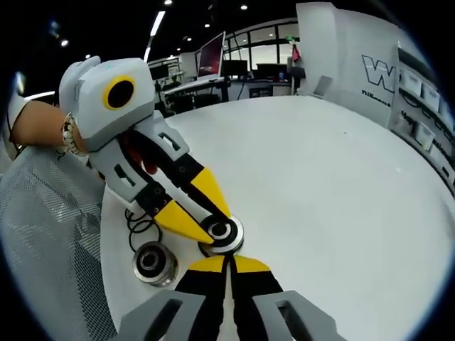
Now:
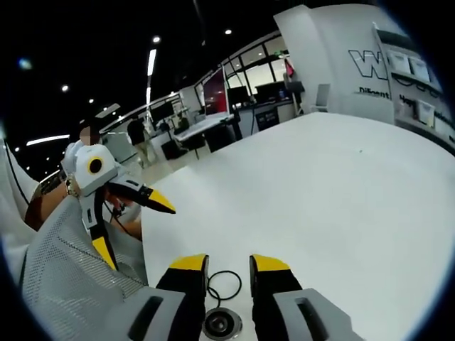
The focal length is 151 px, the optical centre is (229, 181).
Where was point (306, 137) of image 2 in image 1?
[292, 111]
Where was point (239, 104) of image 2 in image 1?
[235, 77]
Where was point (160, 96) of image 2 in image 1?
[158, 58]
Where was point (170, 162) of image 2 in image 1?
hidden
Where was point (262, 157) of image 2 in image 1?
[242, 117]
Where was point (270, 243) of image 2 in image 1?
[228, 186]
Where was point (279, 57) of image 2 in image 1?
[288, 42]
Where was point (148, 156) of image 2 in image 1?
hidden
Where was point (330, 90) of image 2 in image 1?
[331, 84]
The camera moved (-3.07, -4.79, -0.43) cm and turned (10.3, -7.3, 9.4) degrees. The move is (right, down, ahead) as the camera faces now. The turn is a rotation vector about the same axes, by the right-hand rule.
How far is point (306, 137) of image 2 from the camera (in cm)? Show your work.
Match in image 1: (292, 111)
Lens distortion: too large to triangulate
Estimated depth ≈ 49.4 cm
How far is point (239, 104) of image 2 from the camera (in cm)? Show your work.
Match in image 1: (235, 77)
Lens distortion: too large to triangulate
Estimated depth ≈ 242.2 cm
